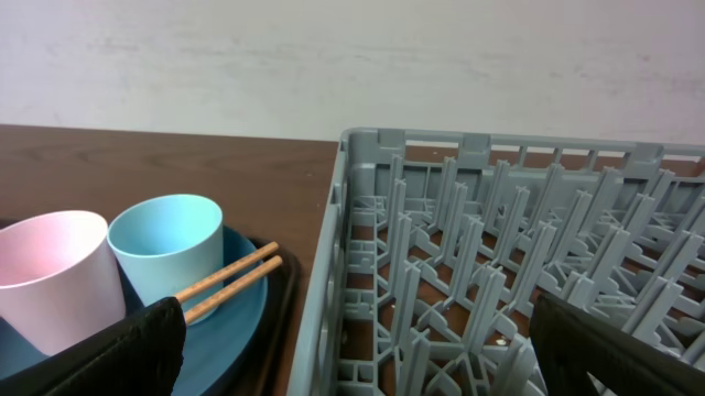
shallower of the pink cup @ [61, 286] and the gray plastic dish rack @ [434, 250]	The pink cup.
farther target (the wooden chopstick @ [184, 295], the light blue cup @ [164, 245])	The light blue cup.
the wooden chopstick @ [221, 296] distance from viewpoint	9 inches.
